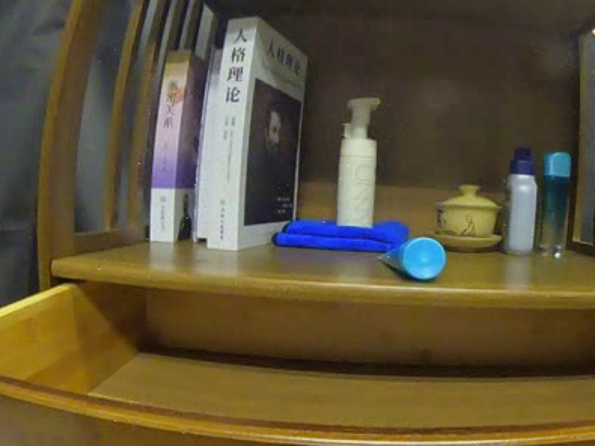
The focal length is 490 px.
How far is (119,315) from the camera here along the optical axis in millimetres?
446

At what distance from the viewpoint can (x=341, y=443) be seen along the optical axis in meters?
0.136

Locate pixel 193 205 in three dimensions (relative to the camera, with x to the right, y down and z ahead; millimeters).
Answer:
(-122, -24, 565)

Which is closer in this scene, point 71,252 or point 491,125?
point 71,252

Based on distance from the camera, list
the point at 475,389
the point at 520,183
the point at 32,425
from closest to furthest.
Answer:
the point at 32,425
the point at 475,389
the point at 520,183

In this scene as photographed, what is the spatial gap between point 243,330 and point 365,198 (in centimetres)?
22.2

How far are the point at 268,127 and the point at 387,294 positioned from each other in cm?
28.6

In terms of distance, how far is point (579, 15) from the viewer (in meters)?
0.523

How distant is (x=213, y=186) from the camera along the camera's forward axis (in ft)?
1.613

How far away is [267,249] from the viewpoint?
1.670 ft

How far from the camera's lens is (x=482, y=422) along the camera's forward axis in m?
0.326

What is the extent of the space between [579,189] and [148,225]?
54.9cm

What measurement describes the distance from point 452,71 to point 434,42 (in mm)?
56

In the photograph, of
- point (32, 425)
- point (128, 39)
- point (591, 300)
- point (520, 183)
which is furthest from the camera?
point (520, 183)

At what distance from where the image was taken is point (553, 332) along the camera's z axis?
1.418ft

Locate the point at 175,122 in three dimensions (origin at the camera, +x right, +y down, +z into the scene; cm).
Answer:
(-13.8, -12.6, 52.7)

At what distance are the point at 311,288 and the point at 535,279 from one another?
7.28 inches

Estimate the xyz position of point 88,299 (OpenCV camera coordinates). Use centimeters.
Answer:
(-18.3, 7.0, 39.3)

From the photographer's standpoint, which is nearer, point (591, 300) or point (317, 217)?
point (591, 300)

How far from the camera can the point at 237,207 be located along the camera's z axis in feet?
1.586

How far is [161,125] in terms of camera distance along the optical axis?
52.9 cm

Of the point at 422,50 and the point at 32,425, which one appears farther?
the point at 422,50

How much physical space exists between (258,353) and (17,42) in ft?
3.046
